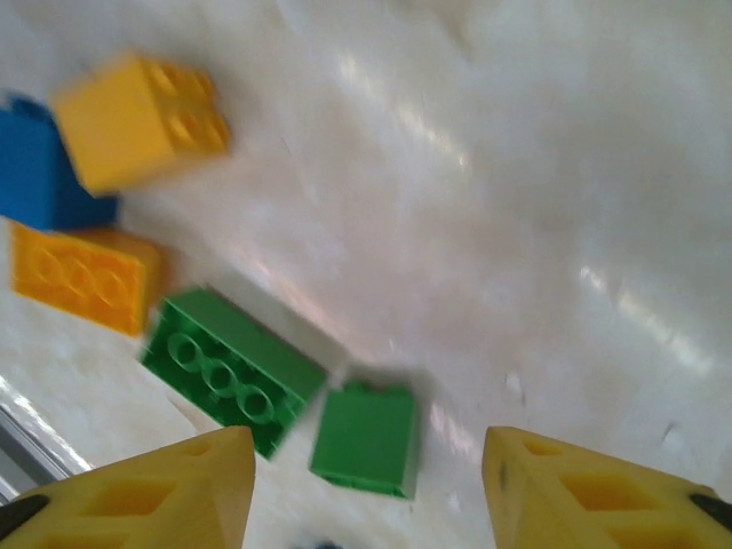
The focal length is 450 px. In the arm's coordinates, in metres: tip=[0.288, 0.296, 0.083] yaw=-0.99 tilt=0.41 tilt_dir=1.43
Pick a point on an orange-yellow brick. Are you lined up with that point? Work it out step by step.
Orange-yellow brick: pixel (97, 275)
Spot straight below the gripper: (429, 344)
Gap right in the image ≈ -0.122 m
Gap up in the image ≈ 0.023 m
Image right, in the arm's axes = (cos(yaw), sin(yaw)) = (cos(-0.99), sin(-0.99)) = (0.549, -0.836)
Image up, in the arm's axes = (-sin(yaw), cos(yaw)) = (0.836, 0.549)
Move = gap right × image right + gap up × image up = -0.122 × (0.549, -0.836) + 0.023 × (0.836, 0.549) = (-0.048, 0.115) m
Target = tip + move = (0.288, 0.296) + (-0.048, 0.115) = (0.240, 0.411) m
Length of the move = √((-0.048)² + 0.115²) = 0.125 m
Lined up (within 0.02 m)? 0.125 ≥ 0.02, so no
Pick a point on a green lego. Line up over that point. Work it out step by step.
Green lego: pixel (207, 349)
Spot straight below the gripper: (429, 344)
Gap right in the image ≈ -0.077 m
Gap up in the image ≈ -0.002 m
Image right, in the arm's axes = (cos(yaw), sin(yaw)) = (cos(-0.99), sin(-0.99)) = (0.549, -0.836)
Image up, in the arm's axes = (-sin(yaw), cos(yaw)) = (0.836, 0.549)
Move = gap right × image right + gap up × image up = -0.077 × (0.549, -0.836) + (-0.002) × (0.836, 0.549) = (-0.044, 0.063) m
Target = tip + move = (0.288, 0.296) + (-0.044, 0.063) = (0.244, 0.359) m
Length of the move = √((-0.044)² + 0.063²) = 0.077 m
Lined up before moving (within 0.02 m)? 0.077 ≥ 0.02, so no
